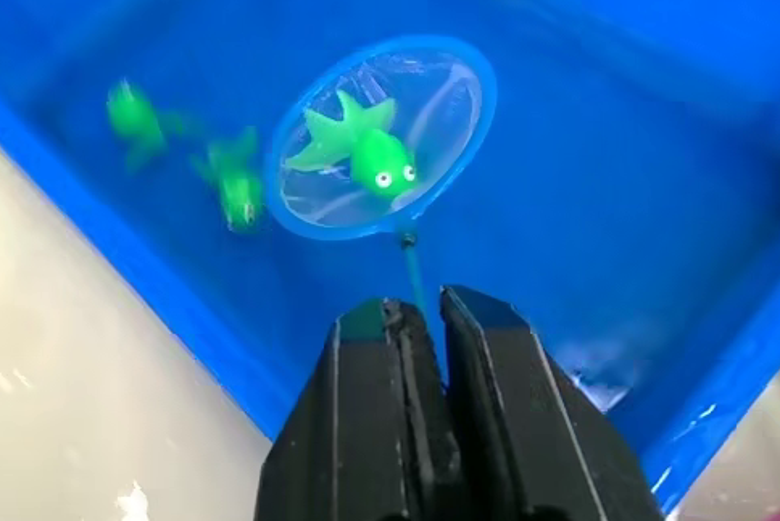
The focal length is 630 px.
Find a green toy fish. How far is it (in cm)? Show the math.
Position in the image: (361, 154)
Endpoints: (305, 122), (413, 156)
Apparent span = sqrt((413 - 305)^2 + (156 - 122)^2) = 113 px
Physical span ≈ 3.4 cm
Depth = focal length * physical span / apparent span = 630 * 3.4 / 113 = 19.0 cm
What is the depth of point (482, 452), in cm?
6.4
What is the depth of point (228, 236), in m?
0.243
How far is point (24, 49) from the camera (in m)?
0.264
